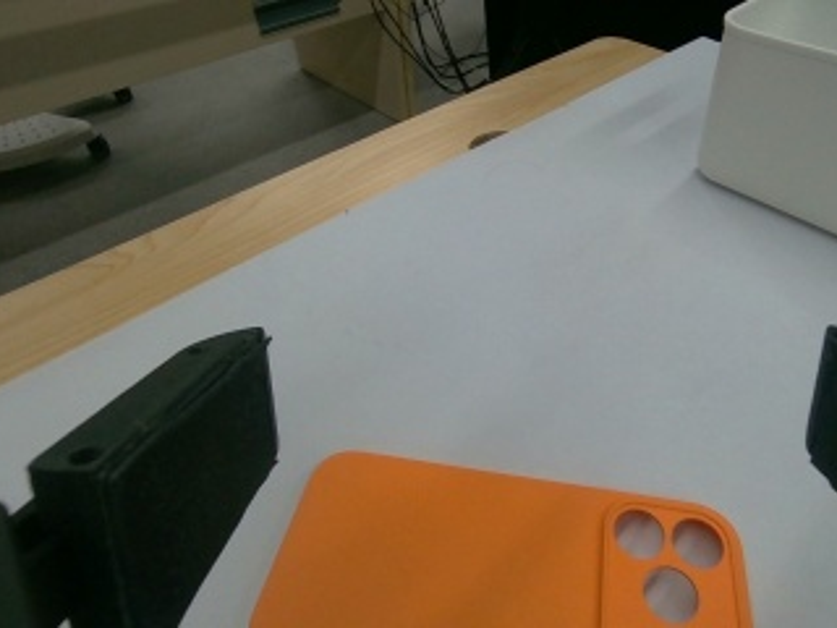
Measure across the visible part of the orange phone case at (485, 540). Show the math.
True size ≈ 15.1 cm
Opposite edges: (283, 540), (736, 540)
Size in pixels = 736 − 283 = 453 px
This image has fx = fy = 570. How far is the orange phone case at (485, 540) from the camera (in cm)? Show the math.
Depth = focal length × true size ÷ size in pixels = 570 × 15.1 ÷ 453 = 19.0 cm
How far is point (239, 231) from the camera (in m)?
0.360
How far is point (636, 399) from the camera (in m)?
0.244
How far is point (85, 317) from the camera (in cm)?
30.6
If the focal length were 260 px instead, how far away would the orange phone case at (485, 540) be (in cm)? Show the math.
Depth = focal length × true size ÷ size in pixels = 260 × 15.1 ÷ 453 = 8.7 cm
